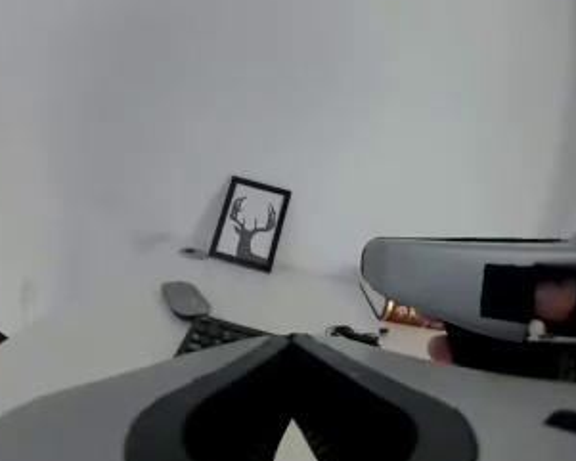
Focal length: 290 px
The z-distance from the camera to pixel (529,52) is 0.573 meters.
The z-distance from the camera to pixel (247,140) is 0.672 meters.
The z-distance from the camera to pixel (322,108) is 0.646 meters.
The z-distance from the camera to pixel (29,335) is 0.275 meters.
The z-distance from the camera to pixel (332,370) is 0.087 meters.
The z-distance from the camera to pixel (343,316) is 0.562 meters.
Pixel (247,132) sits 0.667 meters from the camera.
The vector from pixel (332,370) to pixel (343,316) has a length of 0.501 meters.
